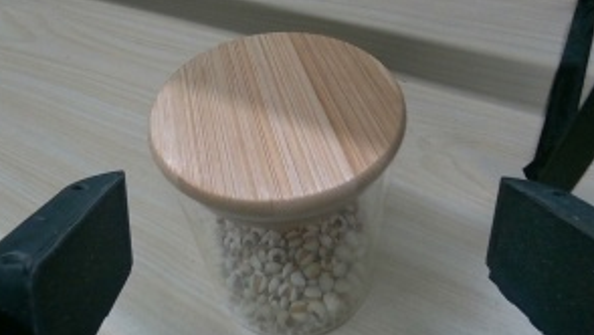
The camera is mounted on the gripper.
(1) Check which of the spot at [13, 128] and the round wooden lid located at [281, 196] is farther from the camera. Tell me briefly.
Solution: the spot at [13, 128]
(2) Depth of the spot at [413, 23] from the viewer? No need to be exact. Tell me briefly.
Solution: Approximately 12 in.
(3) Are the camera and the spot at [87, 103] more than 4 in apart? Answer yes or no.
Solution: yes
(4) Depth reading at the spot at [401, 55]? No need to be exact. Tell me briefly.
Solution: 11 in from the camera.
(5) Would you say the spot at [19, 87] lies more than 20 in from where the camera is? Answer yes or no.
Solution: no
